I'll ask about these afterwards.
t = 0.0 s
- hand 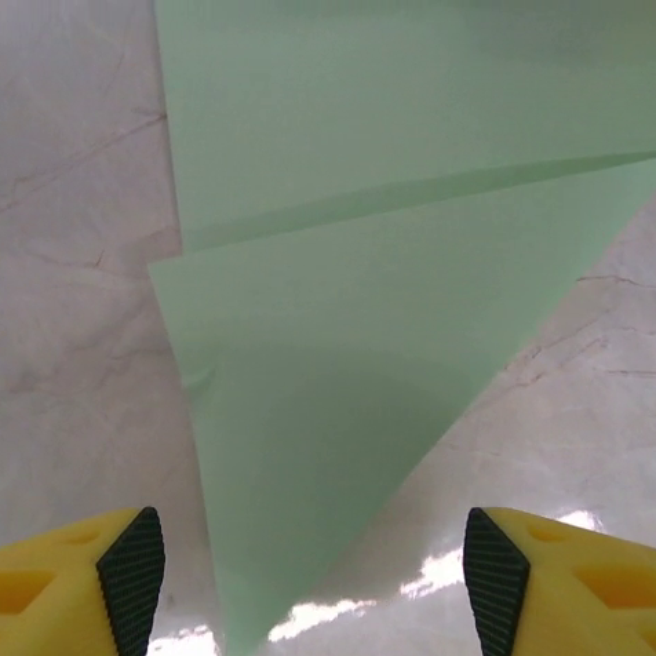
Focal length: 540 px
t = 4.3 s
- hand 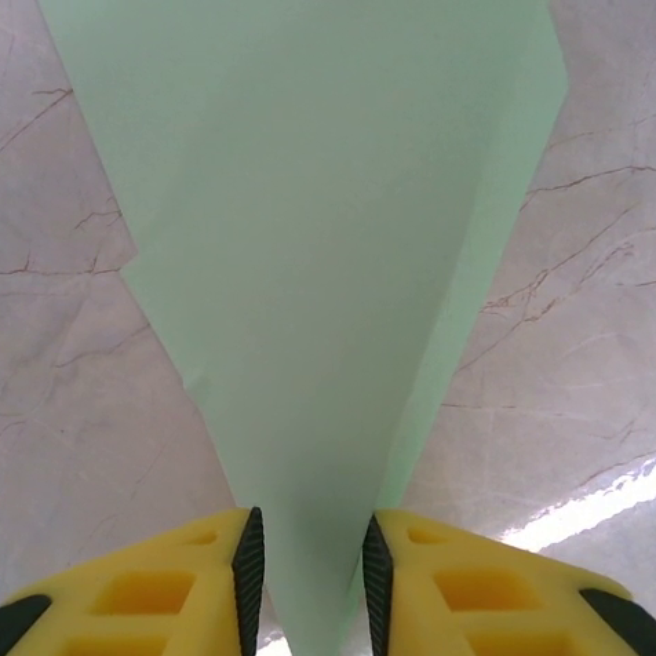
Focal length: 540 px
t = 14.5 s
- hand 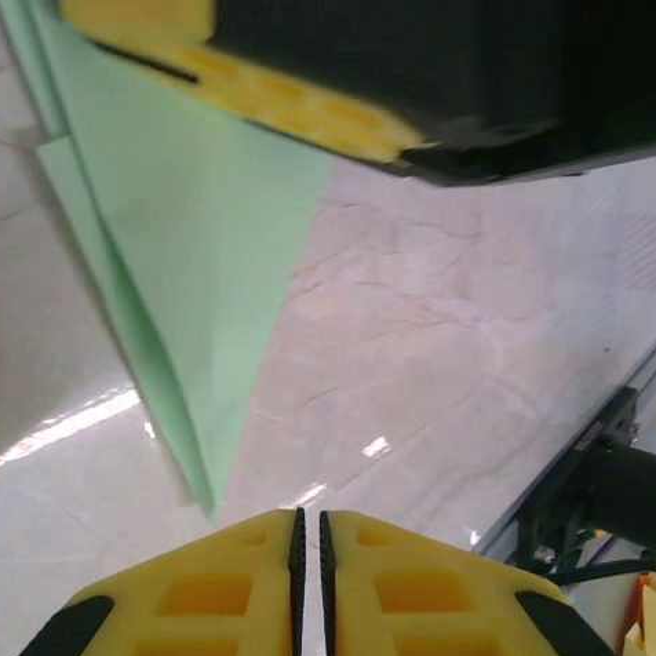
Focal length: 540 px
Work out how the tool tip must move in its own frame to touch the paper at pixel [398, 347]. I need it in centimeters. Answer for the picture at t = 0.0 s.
Right by 2.2 centimetres, up by 1.1 centimetres and forward by 4.9 centimetres

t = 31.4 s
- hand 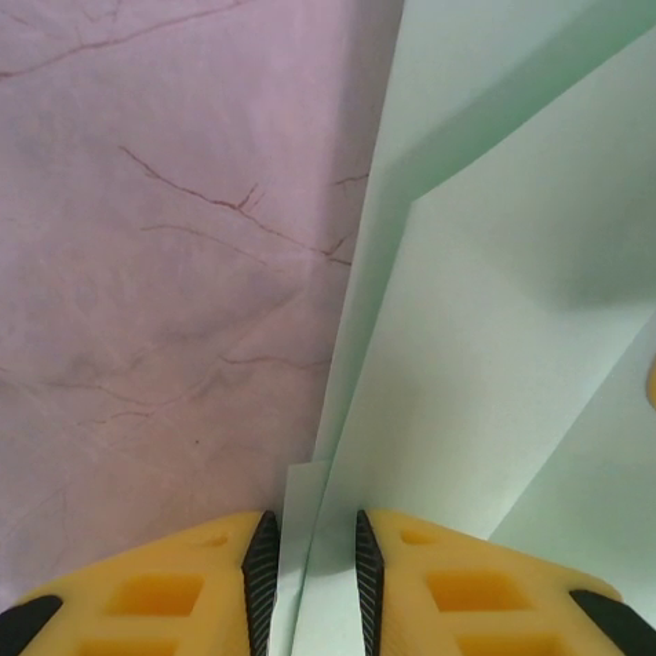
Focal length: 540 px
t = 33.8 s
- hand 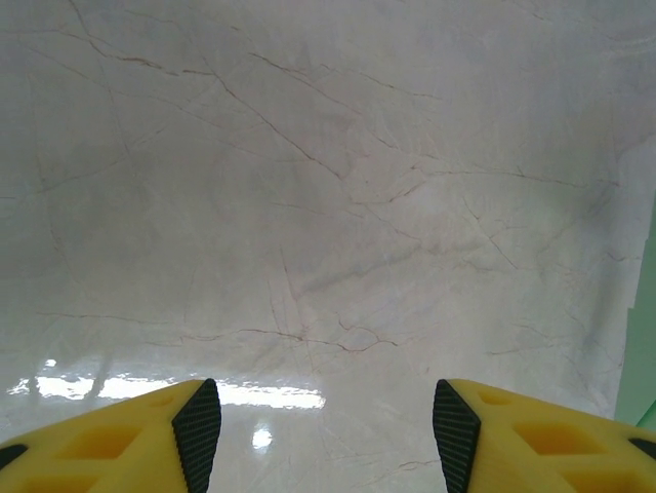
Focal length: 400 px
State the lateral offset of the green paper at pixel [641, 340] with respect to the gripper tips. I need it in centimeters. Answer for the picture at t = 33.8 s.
Right by 24.7 centimetres

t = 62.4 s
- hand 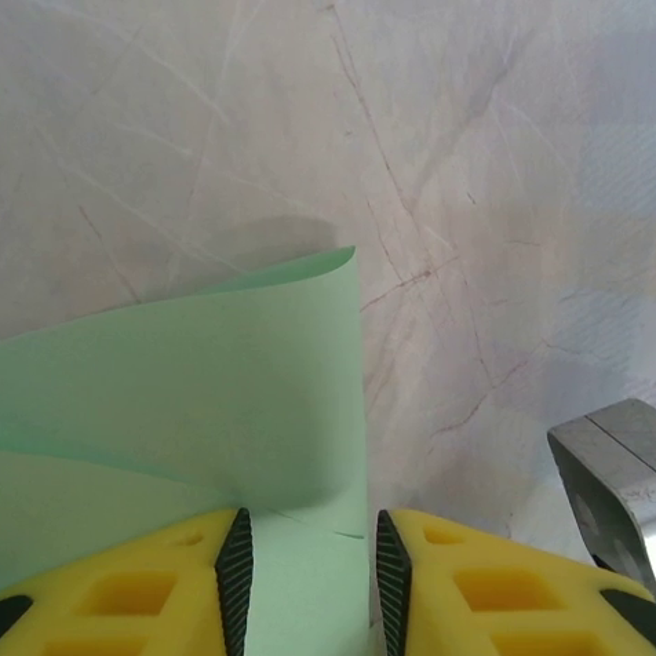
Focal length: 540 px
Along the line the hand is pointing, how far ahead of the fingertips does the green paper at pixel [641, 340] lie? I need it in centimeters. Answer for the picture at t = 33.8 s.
Approximately 17.7 centimetres

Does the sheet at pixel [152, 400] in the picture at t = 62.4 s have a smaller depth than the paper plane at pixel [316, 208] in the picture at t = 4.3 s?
Yes

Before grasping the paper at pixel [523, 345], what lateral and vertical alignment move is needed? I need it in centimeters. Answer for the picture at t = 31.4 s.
Right by 3.4 centimetres and up by 3.2 centimetres

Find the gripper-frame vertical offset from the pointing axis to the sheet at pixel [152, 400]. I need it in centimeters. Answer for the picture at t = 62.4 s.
Up by 3.1 centimetres

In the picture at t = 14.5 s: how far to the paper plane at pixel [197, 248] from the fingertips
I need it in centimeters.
Approximately 7.0 centimetres

